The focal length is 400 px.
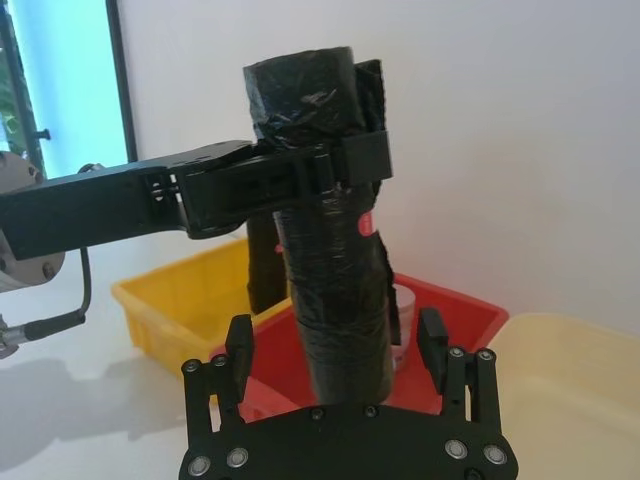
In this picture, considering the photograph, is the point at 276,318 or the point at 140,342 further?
the point at 140,342

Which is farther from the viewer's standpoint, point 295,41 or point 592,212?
point 295,41

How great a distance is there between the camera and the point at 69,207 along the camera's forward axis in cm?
14.5

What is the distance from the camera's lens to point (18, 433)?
335mm

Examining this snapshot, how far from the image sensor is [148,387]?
15.16 inches

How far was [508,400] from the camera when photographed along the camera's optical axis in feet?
1.198

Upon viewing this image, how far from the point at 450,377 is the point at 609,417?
31.2cm

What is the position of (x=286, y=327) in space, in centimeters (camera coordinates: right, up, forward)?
(-3.0, -8.6, 38.7)

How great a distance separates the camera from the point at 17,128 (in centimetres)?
157.0

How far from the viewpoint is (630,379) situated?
1.113 ft

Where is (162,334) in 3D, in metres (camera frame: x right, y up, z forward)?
(-0.143, -0.087, 0.362)

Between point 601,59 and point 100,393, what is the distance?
1.753ft

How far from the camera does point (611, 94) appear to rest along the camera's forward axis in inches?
12.59

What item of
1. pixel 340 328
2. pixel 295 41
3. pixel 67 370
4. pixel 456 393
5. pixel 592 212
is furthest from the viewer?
pixel 295 41

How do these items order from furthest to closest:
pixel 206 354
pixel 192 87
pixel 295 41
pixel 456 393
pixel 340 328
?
pixel 192 87
pixel 295 41
pixel 206 354
pixel 340 328
pixel 456 393

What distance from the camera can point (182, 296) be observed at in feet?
1.625

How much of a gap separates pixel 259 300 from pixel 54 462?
0.247 meters

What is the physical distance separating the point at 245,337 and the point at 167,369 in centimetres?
29.0

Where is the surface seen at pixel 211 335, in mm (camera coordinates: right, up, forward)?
(-125, -112, 464)

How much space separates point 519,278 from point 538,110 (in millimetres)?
180

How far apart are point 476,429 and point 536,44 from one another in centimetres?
36.0

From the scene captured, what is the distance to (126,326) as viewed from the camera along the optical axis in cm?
47.7
